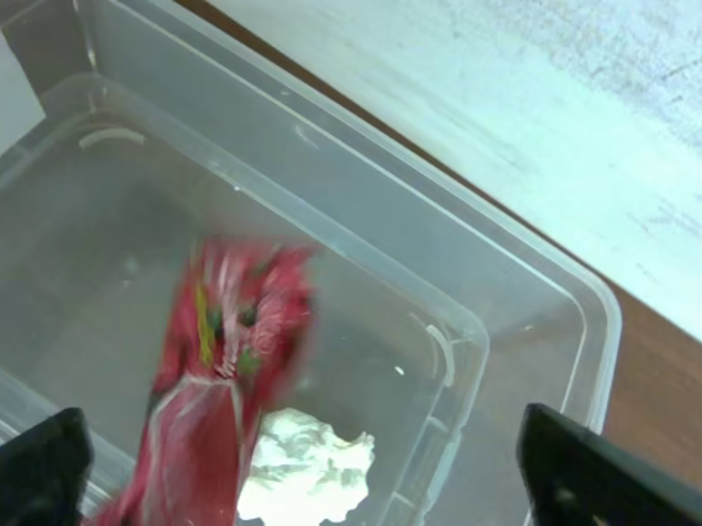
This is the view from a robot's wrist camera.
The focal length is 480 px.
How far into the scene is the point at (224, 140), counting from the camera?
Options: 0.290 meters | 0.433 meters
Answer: 0.290 meters
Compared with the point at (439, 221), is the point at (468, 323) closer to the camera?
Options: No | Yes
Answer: No
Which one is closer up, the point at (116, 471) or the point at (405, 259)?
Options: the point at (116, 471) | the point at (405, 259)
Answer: the point at (116, 471)
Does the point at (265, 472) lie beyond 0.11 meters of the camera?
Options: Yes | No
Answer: Yes
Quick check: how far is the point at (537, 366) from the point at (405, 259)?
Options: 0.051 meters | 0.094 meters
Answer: 0.094 meters
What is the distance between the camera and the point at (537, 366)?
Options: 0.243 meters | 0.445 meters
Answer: 0.243 meters
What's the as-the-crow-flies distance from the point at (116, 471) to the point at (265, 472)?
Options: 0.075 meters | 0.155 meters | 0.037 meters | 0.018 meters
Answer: 0.075 meters
